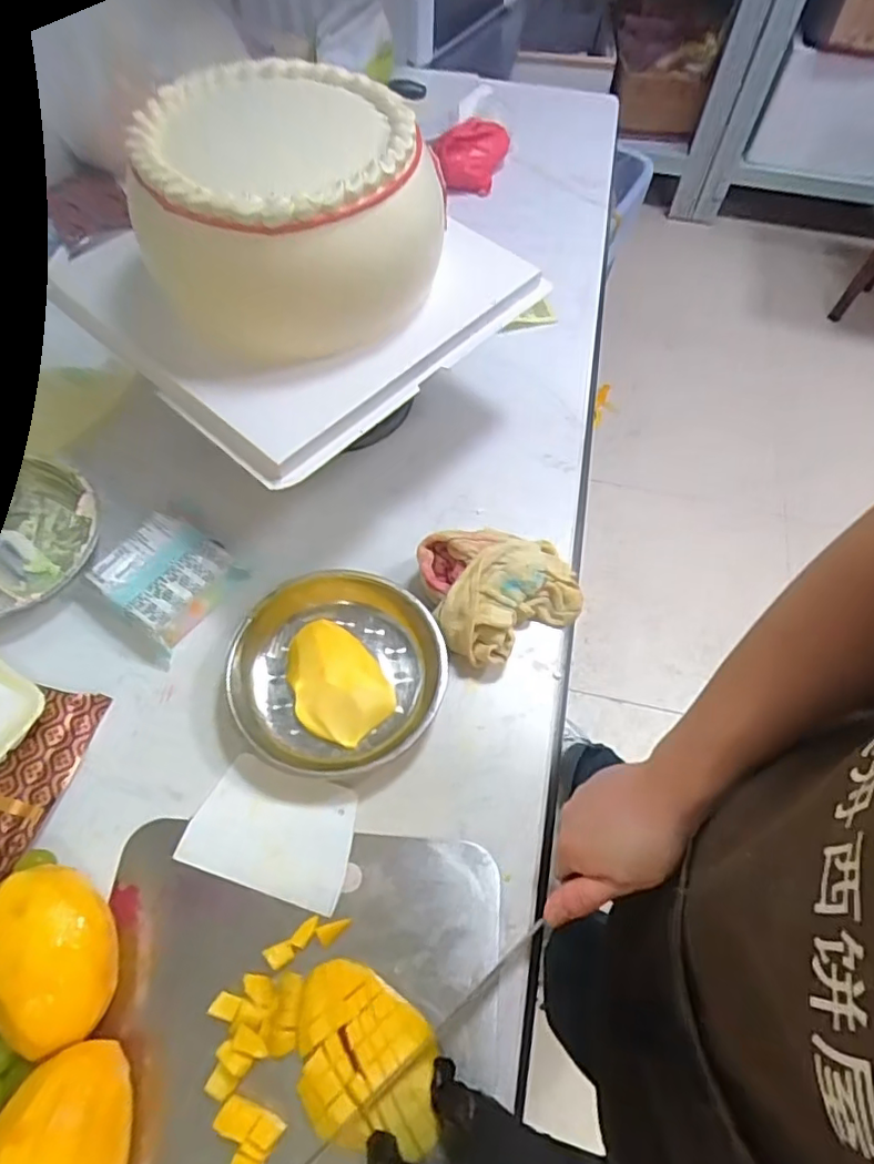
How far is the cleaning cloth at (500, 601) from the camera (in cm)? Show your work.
Edges: (423, 587), (580, 587)
True size ≈ 14.7 cm
Apparent size = 580 - 423 = 157 px
Focal length ≈ 650 px
Depth = focal length · true size / apparent size = 650 · 14.7 / 157 = 60.9 cm
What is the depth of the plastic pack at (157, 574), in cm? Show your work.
Edges: (124, 615), (207, 536)
True size ≈ 10.9 cm
Apparent size = √((207 - 124)² + (615 - 536)²) = 115 px
Depth = focal length · true size / apparent size = 650 · 10.9 / 115 = 61.6 cm
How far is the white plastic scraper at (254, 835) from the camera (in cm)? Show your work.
Edges: (188, 821), (345, 881)
True size ≈ 13.5 cm
Apparent size = √((345 - 188)² + (881 - 821)²) = 168 px
Depth = focal length · true size / apparent size = 650 · 13.5 / 168 = 52.2 cm
